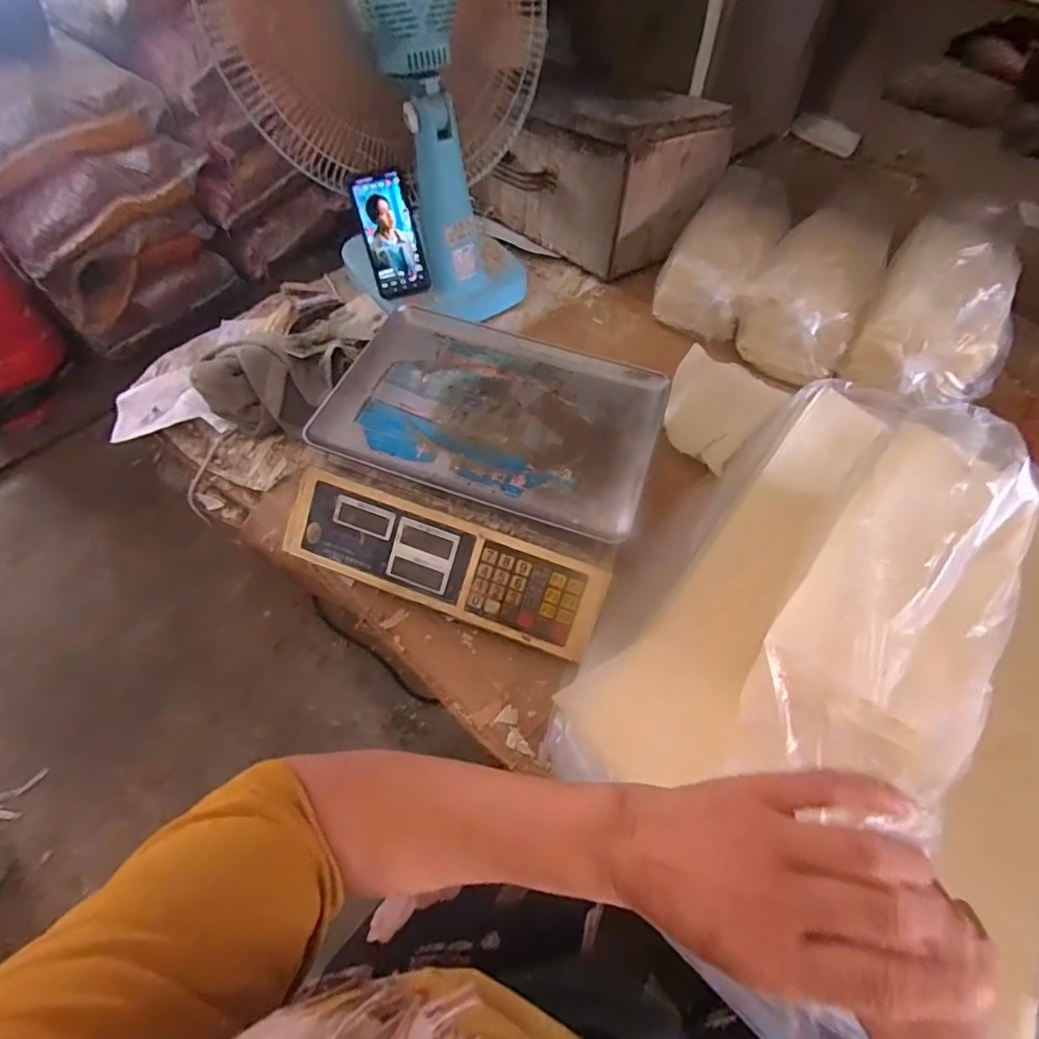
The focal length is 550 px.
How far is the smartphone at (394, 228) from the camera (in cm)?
75.9
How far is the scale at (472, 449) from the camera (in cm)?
59.1
